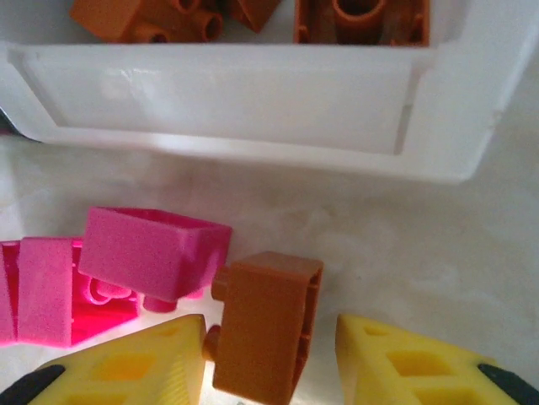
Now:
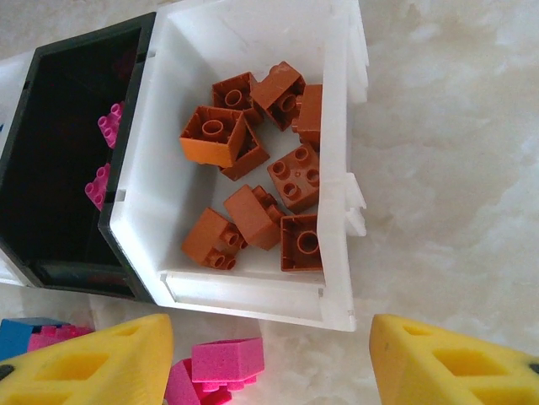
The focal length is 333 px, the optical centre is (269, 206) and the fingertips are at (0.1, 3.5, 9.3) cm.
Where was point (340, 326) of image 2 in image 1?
[443, 164]
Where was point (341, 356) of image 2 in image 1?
[391, 243]
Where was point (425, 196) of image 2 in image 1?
out of view
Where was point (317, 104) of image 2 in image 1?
out of view
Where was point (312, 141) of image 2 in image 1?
out of view
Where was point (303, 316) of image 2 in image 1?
[351, 145]
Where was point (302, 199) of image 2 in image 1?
out of view
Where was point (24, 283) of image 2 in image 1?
out of view
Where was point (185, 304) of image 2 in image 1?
[82, 130]
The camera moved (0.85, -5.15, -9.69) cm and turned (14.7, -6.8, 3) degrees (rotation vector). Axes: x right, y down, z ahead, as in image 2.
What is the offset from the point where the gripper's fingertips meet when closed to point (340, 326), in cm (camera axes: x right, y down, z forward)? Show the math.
In image 1: (443, 164)
Lens distortion: small
Without the rotation = (443, 164) rotated by (-14.7, 6.8, -3) degrees = (496, 239)
Shift in x = 496 - 340 = 156 px
Pixels from centre = 496 - 269 = 227 px
Depth = (focal length * move right - pixels from centre * move ahead) / shift = (333 * 0.85 - 227 * (-9.69)) / 156 = (283.05 - (-2199.63)) / 156 = 2482.68 / 156 = 15.9 cm
Right of the camera = (x - centre x) * depth / focal length = (340 - 269) * 15.9 / 333 = 3.4 cm
Down from the camera = (y - centre y) * depth / focal length = (326 - 206) * 15.9 / 333 = 5.7 cm
From the fingertips = (right, down, depth) - fingertips = (3.4, 5.7, 15.9) - (0.1, 3.5, 9.3) = (3.3, 2.2, 6.6) cm
If I closed now, would that point be between the fingertips? no
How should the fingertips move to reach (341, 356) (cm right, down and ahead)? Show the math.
In image 1: (391, 243)
Lens distortion: small
Without the rotation = (391, 243) rotated by (-14.7, 6.8, -3) degrees = (452, 330)
Shift in x = 452 - 341 = 111 px
Pixels from centre = 452 - 269 = 183 px
Depth = (focal length * move right - pixels from centre * move ahead) / shift = (333 * 0.85 - 183 * (-9.69)) / 111 = (283.05 - (-1773.27)) / 111 = 2056.32 / 111 = 18.5 cm
Right of the camera = (x - centre x) * depth / focal length = (341 - 269) * 18.5 / 333 = 4.0 cm
Down from the camera = (y - centre y) * depth / focal length = (356 - 206) * 18.5 / 333 = 8.3 cm
From the fingertips = (right, down, depth) - fingertips = (4.0, 8.3, 18.5) - (0.1, 3.5, 9.3) = (3.9, 4.8, 9.2) cm
If I closed now, would that point be between the fingertips? no
